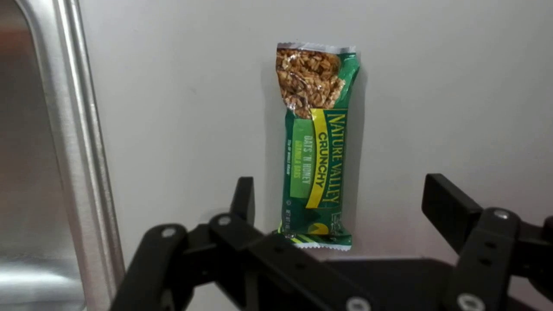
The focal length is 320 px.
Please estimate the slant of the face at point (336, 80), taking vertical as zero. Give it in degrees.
Roughly 60°.
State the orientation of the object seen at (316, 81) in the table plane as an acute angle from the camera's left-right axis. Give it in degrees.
Roughly 90°.
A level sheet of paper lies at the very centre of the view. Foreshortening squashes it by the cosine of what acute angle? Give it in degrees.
Roughly 13°.
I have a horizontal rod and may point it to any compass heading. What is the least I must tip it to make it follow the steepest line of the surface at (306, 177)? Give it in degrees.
Roughly 8°.
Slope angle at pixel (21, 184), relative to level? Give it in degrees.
Roughly 2°.
